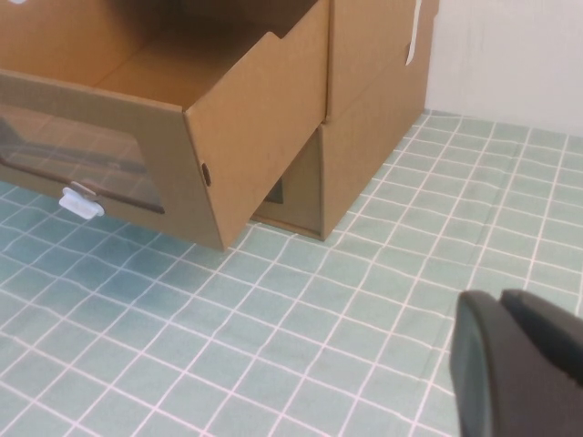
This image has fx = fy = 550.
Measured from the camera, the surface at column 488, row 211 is 0.64 m away.
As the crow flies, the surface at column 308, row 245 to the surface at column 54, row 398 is 0.29 m.
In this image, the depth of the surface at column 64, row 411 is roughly 0.45 m.
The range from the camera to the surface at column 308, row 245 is 0.60 m.
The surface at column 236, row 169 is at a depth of 0.39 m.
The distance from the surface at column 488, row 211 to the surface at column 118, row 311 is 0.42 m.
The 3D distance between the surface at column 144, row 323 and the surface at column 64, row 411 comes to 0.10 m.
